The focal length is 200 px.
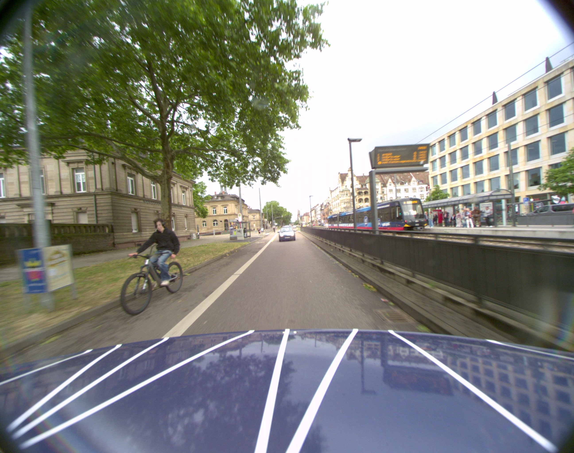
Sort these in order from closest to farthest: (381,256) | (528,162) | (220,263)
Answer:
1. (381,256)
2. (220,263)
3. (528,162)

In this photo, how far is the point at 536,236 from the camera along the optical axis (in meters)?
10.8

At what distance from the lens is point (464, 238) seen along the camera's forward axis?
14.1 m

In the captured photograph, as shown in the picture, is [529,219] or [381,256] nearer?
[381,256]

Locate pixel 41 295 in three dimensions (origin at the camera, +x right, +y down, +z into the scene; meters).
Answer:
(-4.60, 1.25, 3.76)

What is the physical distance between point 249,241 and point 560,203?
40.6m

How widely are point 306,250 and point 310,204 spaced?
1181 centimetres

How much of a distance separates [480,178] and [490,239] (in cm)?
3470

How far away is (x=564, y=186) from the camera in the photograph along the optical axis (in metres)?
20.9

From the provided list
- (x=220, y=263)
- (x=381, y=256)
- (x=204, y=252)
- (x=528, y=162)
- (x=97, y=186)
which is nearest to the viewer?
(x=381, y=256)

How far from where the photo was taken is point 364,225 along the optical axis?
27.7m

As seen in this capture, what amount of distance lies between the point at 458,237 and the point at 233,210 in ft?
180

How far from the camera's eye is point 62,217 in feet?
58.9

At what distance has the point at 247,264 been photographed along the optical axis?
29.9ft

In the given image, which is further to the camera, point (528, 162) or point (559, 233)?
point (528, 162)

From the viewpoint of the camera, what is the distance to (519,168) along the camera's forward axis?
100 feet

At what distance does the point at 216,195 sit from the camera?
212 ft

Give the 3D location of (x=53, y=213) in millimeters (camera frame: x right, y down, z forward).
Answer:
(-20845, -1363, 17913)

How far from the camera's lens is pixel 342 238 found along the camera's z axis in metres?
9.61

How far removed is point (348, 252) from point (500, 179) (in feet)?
138

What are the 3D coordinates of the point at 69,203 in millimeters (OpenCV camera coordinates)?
(-19407, -2224, 17905)

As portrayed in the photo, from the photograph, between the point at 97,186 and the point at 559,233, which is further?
the point at 97,186

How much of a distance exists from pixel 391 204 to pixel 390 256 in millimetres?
17441
